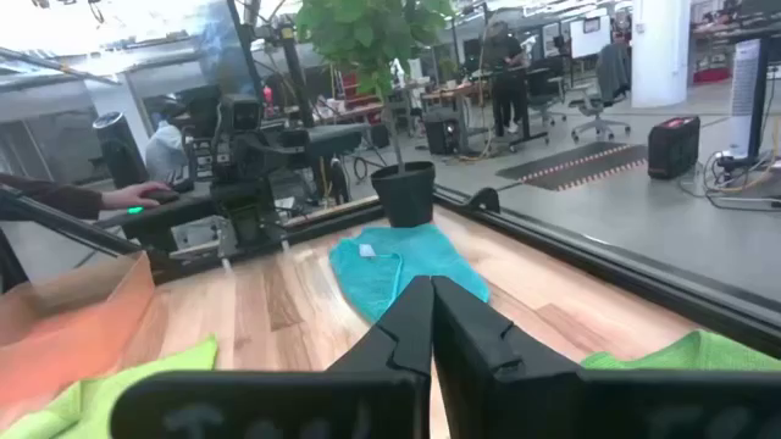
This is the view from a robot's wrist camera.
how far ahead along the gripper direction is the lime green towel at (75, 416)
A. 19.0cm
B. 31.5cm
A
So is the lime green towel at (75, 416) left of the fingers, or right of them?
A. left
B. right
A
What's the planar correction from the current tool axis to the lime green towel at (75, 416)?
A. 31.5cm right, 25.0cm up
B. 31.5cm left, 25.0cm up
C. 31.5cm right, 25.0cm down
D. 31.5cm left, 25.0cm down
D
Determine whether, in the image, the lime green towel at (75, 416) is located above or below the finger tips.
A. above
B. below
B
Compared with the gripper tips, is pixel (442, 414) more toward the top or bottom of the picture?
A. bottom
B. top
A
